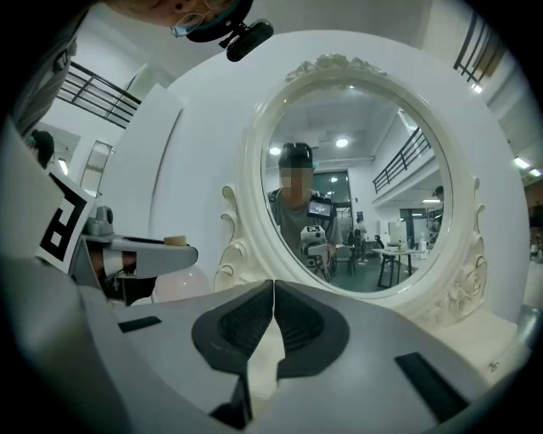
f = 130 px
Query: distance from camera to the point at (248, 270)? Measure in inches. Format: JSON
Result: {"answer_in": 9.8}
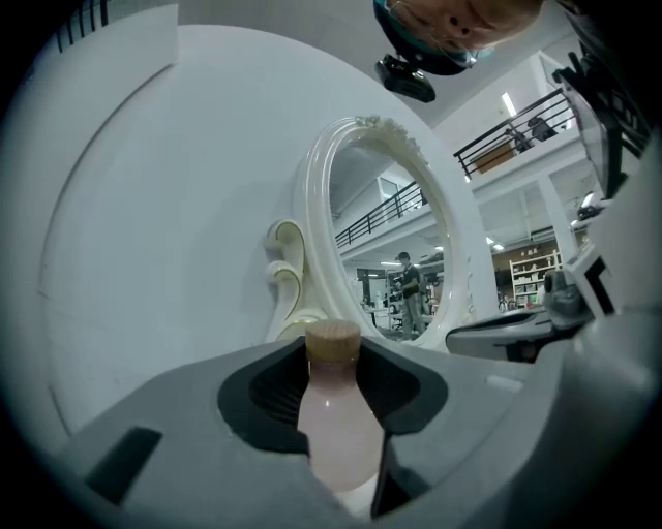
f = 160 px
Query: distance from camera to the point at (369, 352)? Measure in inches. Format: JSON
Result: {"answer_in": 3.1}
